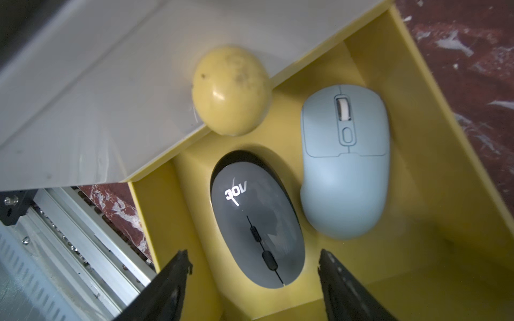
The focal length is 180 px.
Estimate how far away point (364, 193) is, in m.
0.118
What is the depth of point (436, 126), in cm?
9.8
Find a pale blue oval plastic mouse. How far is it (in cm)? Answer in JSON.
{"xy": [345, 125], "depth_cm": 12.1}
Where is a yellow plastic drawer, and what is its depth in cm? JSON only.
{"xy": [432, 261], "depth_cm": 13.7}
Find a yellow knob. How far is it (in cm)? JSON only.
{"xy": [231, 90], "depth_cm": 5.3}
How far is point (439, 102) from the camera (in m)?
0.091
